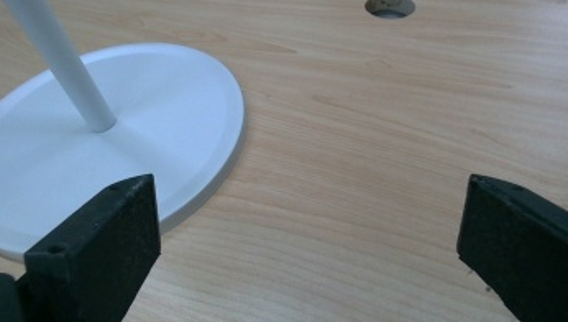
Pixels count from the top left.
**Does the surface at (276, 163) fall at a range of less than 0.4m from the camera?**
Yep.

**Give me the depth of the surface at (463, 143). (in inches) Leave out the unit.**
9.6

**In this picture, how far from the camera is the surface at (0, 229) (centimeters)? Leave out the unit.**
20.9

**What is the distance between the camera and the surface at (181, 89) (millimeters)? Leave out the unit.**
282

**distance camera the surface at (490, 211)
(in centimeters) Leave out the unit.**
8.5

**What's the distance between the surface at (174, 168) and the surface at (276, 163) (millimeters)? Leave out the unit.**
67

